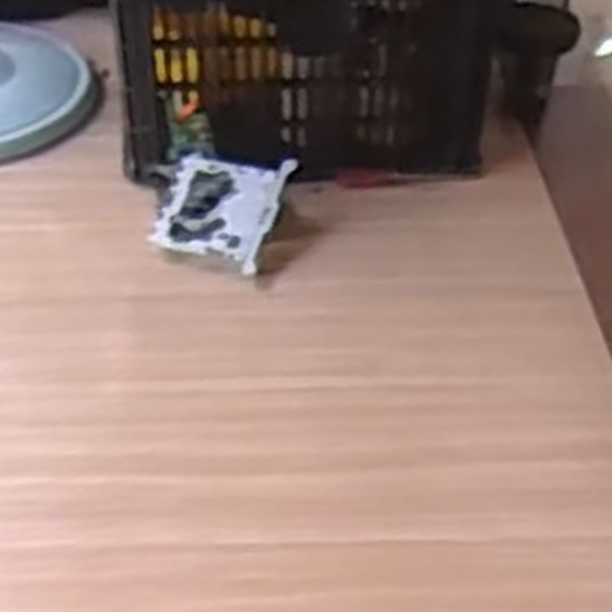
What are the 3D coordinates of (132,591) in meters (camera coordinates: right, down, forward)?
(-0.159, 0.260, 1.080)

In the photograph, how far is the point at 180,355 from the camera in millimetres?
1341

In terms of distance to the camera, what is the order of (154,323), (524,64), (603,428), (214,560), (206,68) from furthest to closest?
(524,64) → (206,68) → (154,323) → (603,428) → (214,560)

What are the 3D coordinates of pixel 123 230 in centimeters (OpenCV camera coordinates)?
(-23.2, -9.5, 155.3)

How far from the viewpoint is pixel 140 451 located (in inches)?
48.58

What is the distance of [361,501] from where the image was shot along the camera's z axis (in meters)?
1.17

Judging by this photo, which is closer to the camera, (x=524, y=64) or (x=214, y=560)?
(x=214, y=560)

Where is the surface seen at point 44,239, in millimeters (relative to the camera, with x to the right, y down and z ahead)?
(-334, -83, 1559)

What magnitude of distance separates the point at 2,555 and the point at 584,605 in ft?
1.78

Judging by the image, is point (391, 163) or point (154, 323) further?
point (391, 163)

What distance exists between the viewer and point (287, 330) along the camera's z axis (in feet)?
4.52

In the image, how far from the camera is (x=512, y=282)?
148.2cm

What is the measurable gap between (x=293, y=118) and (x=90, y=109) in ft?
1.16

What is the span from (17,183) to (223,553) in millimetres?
748

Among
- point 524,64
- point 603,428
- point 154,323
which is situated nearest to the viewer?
point 603,428

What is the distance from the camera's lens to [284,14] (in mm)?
1534

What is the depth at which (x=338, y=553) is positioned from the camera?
3.670ft

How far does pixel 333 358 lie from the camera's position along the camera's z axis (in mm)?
1329

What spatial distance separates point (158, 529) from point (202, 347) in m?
0.27

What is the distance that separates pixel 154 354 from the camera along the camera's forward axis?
4.415ft

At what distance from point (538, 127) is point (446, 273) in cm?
38.4

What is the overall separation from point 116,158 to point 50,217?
0.14 metres
